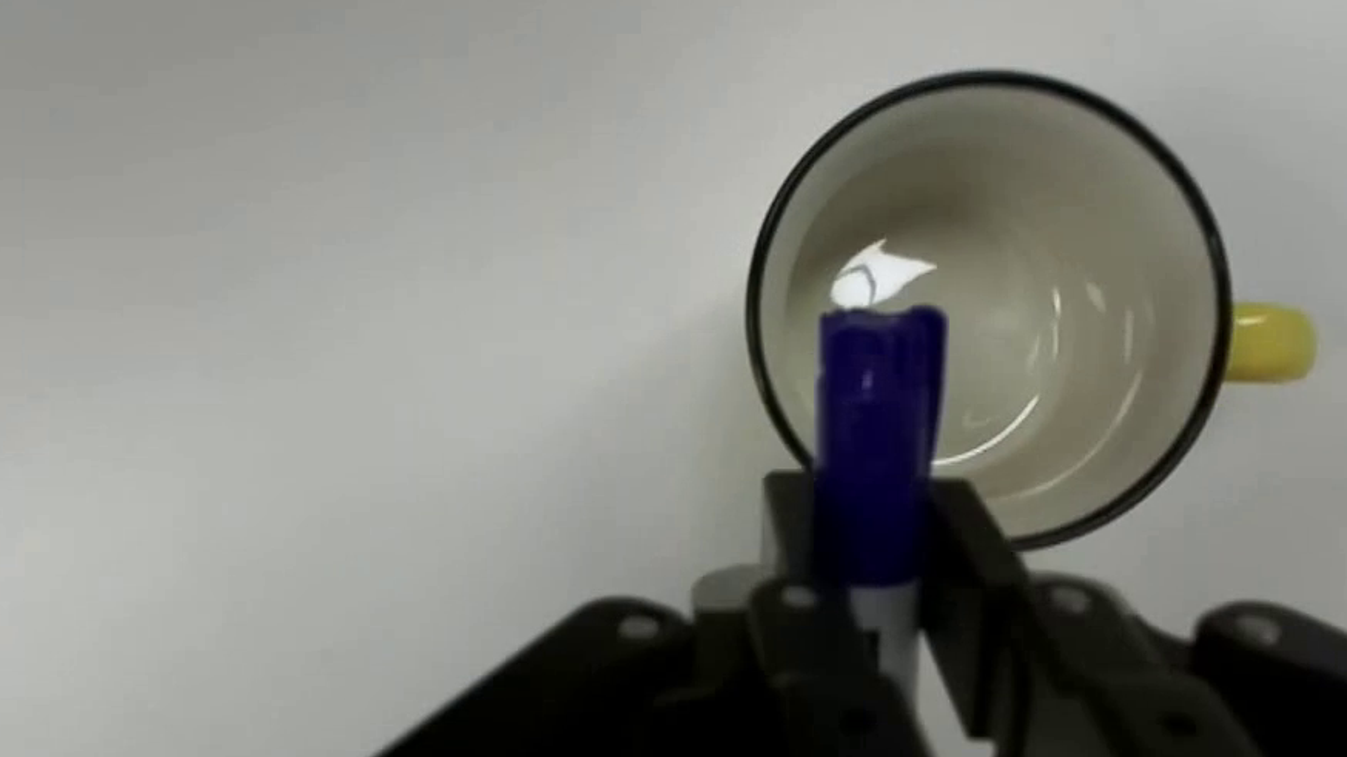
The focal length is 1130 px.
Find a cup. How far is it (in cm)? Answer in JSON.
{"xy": [991, 202], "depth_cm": 28.6}
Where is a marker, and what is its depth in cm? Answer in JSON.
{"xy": [882, 364], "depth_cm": 15.3}
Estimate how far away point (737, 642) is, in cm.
12.8
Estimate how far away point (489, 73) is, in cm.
32.3
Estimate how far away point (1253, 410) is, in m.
0.31
